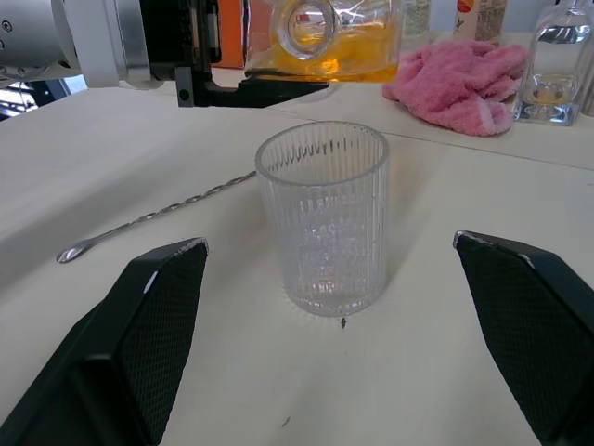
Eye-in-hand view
For the pink cloth seen at x=455, y=84 versus the spot at pixel x=41, y=64, the deeper object is the pink cloth seen at x=455, y=84.
In this image, the depth of the spot at pixel x=426, y=221 is roughly 10.6 inches.
Seen from the camera, the spot at pixel x=428, y=221 lies at a depth of 10.6 inches.
The spot at pixel x=356, y=379 has a depth from the camera of 7.2 inches.
Looking through the camera, the spot at pixel x=478, y=249 is about 3.6 inches away.
Out of the spot at pixel x=273, y=324 and the spot at pixel x=347, y=99, the one further from the camera is the spot at pixel x=347, y=99.
The pink cloth seen at x=455, y=84 and the spot at pixel x=428, y=221 sit about 7.6 inches from each other.
